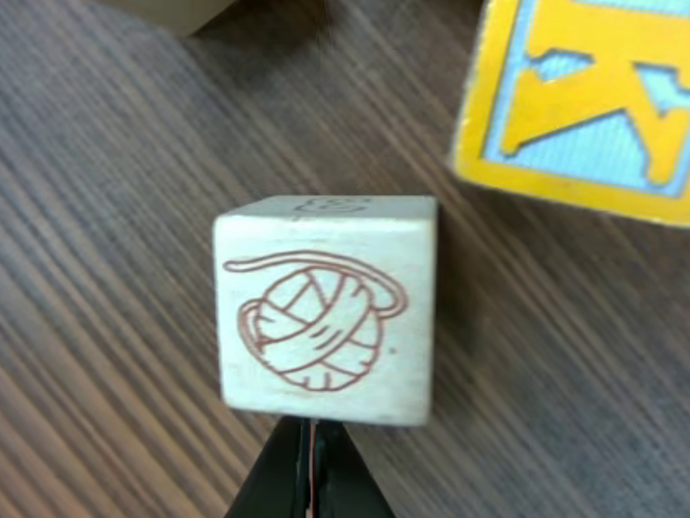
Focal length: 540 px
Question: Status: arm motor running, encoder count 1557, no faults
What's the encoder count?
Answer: 1557 counts

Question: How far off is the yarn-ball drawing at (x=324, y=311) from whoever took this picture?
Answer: About 73 millimetres.

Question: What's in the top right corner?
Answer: a yellow and blue letter block

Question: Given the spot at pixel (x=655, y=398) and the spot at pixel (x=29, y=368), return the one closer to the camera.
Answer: The spot at pixel (x=655, y=398) is closer to the camera.

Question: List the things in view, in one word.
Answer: blocks

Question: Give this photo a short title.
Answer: Toy blocks on wood grain

